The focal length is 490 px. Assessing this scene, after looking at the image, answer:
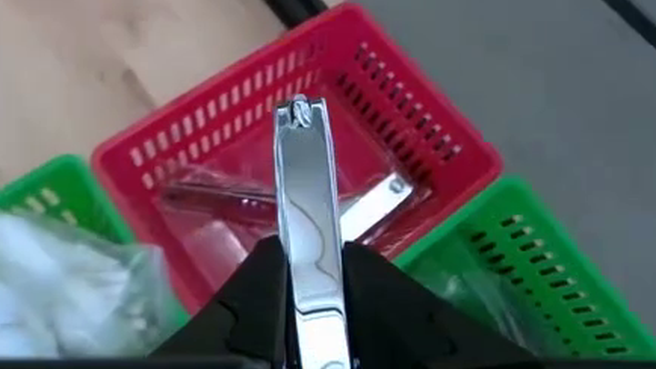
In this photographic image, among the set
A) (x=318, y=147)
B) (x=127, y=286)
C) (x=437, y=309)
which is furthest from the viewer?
(x=127, y=286)

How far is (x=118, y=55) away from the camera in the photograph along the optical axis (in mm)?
276

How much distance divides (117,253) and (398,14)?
138.5 centimetres

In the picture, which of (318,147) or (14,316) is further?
(14,316)

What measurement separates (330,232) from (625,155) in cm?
156.4

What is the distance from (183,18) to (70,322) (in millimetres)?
200

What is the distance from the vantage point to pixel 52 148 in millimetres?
249

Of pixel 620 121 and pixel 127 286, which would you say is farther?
pixel 620 121

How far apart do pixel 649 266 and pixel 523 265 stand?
130.0 centimetres

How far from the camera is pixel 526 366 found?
0.043 meters

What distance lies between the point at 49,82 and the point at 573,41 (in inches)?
63.07

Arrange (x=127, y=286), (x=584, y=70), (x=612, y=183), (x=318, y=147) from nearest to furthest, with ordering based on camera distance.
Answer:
(x=318, y=147) → (x=127, y=286) → (x=612, y=183) → (x=584, y=70)

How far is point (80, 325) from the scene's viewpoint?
0.164 meters

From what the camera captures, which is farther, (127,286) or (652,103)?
(652,103)

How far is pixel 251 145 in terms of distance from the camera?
272mm

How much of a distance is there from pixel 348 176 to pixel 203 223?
8.4cm

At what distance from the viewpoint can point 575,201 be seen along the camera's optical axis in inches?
53.19

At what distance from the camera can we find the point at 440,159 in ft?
0.851

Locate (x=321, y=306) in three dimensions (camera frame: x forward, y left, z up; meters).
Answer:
(0.092, 0.002, -0.023)

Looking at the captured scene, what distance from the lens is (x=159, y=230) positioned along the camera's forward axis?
0.784ft

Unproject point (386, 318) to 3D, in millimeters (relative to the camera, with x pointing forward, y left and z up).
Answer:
(74, -8, -20)

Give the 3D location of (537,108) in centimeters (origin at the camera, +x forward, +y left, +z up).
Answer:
(142.6, -56.9, 21.1)

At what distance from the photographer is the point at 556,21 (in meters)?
1.561
